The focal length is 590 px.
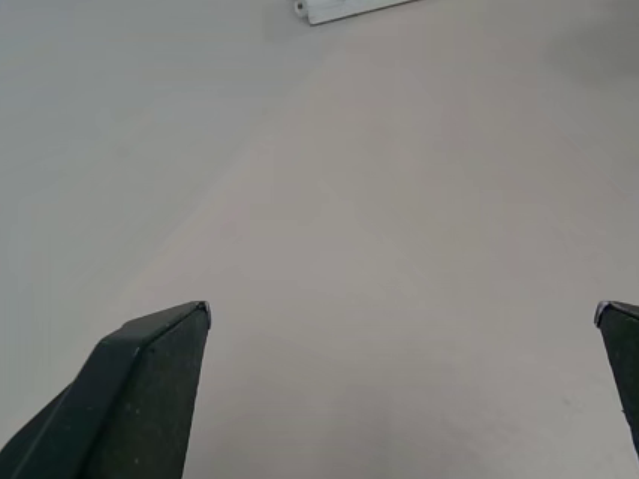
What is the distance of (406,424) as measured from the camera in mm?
196

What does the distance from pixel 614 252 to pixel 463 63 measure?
0.508ft

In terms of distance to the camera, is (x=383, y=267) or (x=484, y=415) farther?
(x=383, y=267)

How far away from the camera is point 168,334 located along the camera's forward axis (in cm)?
8.4

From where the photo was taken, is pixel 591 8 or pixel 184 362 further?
pixel 591 8

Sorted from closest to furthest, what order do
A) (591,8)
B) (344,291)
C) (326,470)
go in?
1. (326,470)
2. (344,291)
3. (591,8)

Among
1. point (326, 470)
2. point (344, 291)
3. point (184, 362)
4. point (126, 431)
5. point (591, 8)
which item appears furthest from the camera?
point (591, 8)

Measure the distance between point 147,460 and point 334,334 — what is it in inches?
6.18

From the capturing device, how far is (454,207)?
26.3 cm

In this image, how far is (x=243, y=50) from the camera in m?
0.40

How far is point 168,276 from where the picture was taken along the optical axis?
10.75 inches

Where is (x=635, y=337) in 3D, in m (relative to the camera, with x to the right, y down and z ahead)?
(0.050, 0.015, 0.089)

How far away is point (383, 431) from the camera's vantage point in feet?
0.64

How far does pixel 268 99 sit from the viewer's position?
35.3cm

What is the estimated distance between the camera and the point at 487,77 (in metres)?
0.32

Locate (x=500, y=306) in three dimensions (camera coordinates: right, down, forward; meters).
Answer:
(0.069, 0.026, 0.222)

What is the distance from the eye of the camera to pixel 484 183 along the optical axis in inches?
10.61

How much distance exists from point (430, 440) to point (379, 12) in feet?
0.97

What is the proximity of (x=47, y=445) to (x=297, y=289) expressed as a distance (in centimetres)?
18.9

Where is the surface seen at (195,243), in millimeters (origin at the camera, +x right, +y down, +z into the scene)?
(-59, 2, 284)

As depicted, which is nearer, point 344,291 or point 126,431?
point 126,431

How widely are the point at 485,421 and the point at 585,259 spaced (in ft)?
0.27

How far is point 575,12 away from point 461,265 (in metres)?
0.20
